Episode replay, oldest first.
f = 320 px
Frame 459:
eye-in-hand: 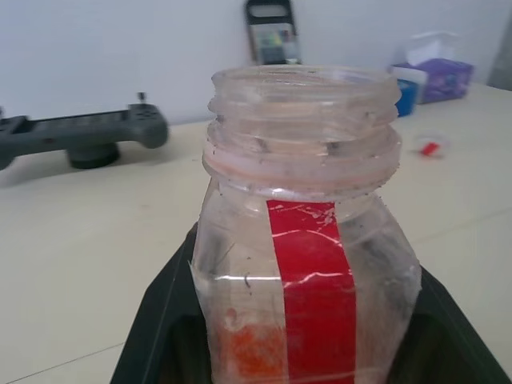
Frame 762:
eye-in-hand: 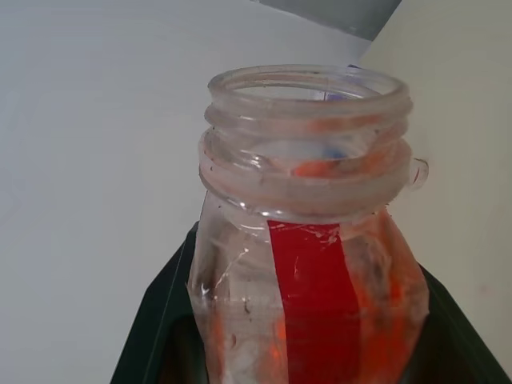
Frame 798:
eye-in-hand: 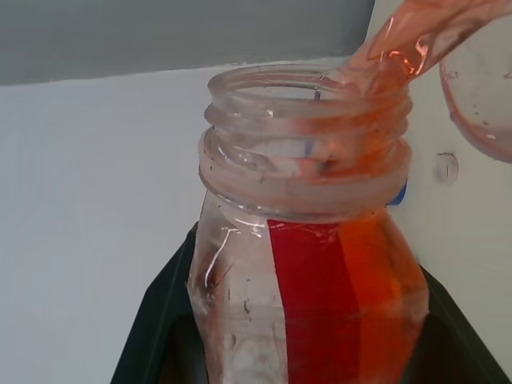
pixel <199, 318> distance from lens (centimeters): 6.5
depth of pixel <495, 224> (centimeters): 30.1
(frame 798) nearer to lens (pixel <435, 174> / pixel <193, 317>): pixel <193, 317>
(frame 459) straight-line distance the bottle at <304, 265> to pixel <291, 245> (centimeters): 0.4
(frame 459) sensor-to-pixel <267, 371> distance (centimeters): 6.1
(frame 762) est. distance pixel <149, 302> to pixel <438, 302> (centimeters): 6.4
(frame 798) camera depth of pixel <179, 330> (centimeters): 6.2
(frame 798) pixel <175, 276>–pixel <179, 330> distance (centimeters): 1.3
